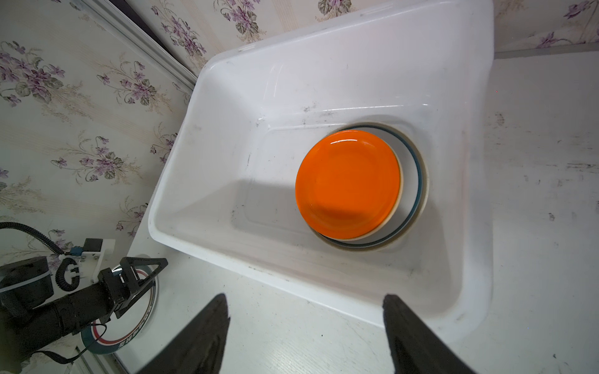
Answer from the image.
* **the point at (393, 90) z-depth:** 339 mm.
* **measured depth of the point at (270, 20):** 442 mm.
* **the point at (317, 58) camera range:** 324 mm.
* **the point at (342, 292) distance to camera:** 183 mm.
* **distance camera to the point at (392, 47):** 280 mm.
